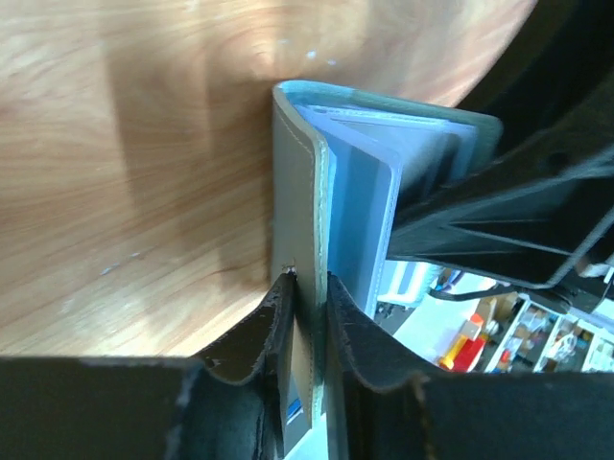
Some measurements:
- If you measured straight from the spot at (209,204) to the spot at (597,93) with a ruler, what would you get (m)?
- Around 0.127 m, point to point.
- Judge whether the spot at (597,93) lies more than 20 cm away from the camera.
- No.
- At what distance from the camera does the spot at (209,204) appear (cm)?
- Roughly 15.1 cm.
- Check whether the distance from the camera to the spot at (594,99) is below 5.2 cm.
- No.
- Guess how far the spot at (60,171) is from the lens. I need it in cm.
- Its depth is about 10.5 cm.
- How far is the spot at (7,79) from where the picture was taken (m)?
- Depth: 0.089 m.
